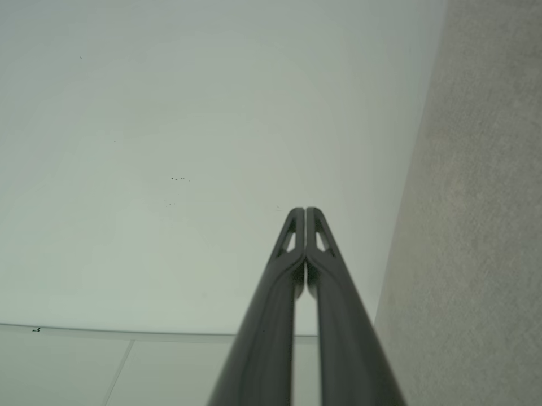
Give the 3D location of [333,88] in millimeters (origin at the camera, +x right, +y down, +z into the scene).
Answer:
(127, -232, 543)

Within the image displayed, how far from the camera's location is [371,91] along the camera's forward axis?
53.5 centimetres

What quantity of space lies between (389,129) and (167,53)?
475mm

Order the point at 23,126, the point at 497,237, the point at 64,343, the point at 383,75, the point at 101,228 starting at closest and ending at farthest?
the point at 497,237
the point at 383,75
the point at 23,126
the point at 101,228
the point at 64,343

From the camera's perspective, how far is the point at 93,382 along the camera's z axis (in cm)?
83.1

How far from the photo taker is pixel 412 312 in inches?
12.83

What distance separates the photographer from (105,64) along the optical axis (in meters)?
0.576

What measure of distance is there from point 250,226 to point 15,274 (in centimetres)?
84.8

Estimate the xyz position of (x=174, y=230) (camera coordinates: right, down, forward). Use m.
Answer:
(-0.265, 0.075, 0.795)

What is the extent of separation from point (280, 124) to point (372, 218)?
0.345 metres

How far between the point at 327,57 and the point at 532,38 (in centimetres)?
41.8

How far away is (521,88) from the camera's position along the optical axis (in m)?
0.148

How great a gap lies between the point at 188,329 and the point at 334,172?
758 millimetres

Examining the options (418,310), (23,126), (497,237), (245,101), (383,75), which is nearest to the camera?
(497,237)

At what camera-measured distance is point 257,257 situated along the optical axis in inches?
32.43

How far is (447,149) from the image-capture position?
0.239 meters

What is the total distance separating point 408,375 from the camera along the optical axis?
33.6 centimetres

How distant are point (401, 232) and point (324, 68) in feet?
1.149

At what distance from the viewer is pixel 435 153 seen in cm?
26.3

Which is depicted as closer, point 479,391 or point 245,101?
point 479,391

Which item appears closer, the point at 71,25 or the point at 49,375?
the point at 71,25

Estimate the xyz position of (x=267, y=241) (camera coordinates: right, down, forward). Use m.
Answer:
(-0.009, 0.109, 0.785)

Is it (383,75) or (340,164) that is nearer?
(383,75)
